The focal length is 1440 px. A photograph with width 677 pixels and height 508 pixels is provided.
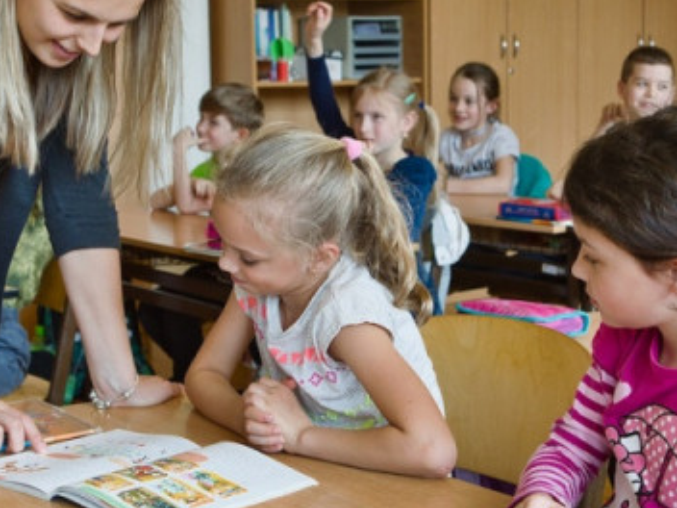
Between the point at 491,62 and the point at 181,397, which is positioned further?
the point at 491,62

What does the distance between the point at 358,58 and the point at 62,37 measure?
4.76 metres

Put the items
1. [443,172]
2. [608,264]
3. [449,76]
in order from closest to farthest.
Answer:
[608,264] < [443,172] < [449,76]

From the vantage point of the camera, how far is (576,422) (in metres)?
1.62

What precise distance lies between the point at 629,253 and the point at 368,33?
16.7 feet

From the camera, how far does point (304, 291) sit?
1.95 m

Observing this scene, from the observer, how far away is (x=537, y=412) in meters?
2.00

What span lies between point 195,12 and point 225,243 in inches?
169

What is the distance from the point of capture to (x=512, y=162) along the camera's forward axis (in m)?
5.16

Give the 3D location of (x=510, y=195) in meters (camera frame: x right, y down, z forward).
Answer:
(0.61, -0.21, 5.10)

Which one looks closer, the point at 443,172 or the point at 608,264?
the point at 608,264

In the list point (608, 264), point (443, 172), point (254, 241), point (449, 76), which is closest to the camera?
point (608, 264)

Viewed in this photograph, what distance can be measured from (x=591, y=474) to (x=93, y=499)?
1.79ft

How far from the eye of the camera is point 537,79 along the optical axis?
23.3ft

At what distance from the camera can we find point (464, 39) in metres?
6.71

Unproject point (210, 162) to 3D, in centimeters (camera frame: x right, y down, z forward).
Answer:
(-43, -31, 486)

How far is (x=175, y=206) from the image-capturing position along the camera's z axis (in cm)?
463

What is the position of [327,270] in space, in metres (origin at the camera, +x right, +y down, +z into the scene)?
(-0.01, 0.02, 1.95)

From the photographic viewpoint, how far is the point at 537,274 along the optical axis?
4.26 meters

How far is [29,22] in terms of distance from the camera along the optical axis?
174cm

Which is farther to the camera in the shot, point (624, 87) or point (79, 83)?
point (624, 87)

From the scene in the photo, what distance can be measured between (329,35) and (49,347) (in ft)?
9.36

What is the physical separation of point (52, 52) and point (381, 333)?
54 centimetres
